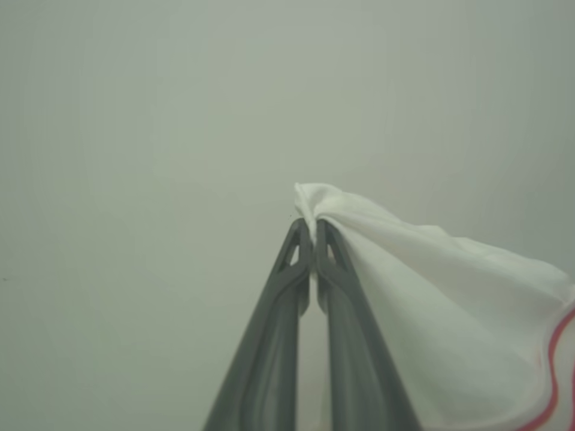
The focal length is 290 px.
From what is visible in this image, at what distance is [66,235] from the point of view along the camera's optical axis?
37.0 cm

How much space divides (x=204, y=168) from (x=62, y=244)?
0.610 ft

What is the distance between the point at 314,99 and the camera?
14.12 inches

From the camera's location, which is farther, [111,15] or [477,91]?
[111,15]

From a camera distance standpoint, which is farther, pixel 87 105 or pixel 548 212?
pixel 87 105

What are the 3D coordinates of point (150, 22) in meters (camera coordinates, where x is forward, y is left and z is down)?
(0.372, 0.170, -0.241)

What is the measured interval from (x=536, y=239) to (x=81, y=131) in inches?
22.43

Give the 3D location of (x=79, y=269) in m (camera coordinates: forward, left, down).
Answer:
(0.368, 0.240, 0.062)

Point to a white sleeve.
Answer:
(448, 287)

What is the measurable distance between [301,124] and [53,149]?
0.978 feet

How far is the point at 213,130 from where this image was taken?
36.9 cm

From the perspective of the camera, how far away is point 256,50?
0.37 m

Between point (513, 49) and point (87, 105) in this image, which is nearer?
point (513, 49)

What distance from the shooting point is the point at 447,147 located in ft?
1.10

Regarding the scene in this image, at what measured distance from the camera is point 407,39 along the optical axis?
346 millimetres

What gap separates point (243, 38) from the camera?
36.8 cm

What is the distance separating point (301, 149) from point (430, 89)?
17.3 cm

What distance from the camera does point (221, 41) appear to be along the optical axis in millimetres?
369
